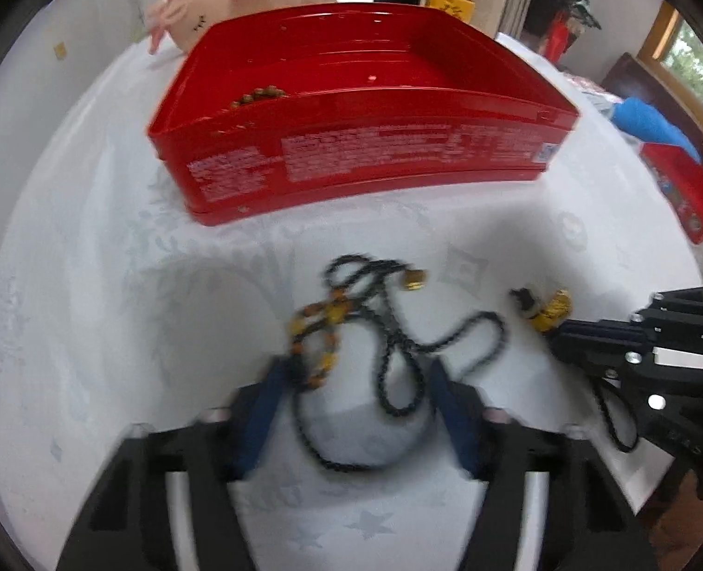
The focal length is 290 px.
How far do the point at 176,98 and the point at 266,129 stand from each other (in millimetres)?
83

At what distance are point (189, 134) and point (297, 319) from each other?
9.3 centimetres

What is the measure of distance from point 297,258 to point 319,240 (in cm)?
1.5

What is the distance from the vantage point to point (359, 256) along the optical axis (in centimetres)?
13.8

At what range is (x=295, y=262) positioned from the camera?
0.14m

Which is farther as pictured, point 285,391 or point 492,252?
point 492,252

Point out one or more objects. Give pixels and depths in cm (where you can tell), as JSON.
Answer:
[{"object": "black bead necklace", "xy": [394, 341]}, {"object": "open red tin", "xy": [357, 173], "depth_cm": 13.8}]

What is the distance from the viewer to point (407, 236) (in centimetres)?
14.5

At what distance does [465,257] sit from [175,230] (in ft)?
0.54

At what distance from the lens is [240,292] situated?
0.427ft

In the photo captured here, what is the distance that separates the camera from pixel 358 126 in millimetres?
111

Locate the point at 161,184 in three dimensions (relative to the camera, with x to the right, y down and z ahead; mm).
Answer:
(-133, -71, 158)

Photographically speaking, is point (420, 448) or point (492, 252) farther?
point (492, 252)

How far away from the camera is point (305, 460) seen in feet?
0.33

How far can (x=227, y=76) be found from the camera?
8.65 inches

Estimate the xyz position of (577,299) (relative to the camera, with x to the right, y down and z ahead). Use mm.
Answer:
(139, 8, 134)

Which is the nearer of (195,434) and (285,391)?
(195,434)

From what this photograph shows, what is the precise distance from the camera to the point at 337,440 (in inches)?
4.17
